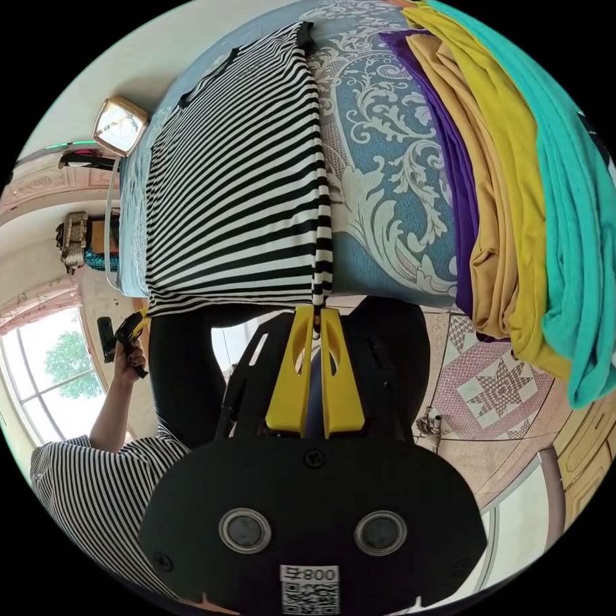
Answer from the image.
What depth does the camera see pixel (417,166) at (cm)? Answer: The depth is 11.4 cm.
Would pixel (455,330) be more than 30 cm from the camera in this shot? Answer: Yes.
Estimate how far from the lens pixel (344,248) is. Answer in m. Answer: Looks like 0.157 m.
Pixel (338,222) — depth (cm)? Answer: Depth: 15.6 cm.
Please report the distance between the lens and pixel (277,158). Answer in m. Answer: I'd say 0.169 m.
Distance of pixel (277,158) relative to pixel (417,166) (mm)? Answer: I get 143 mm.
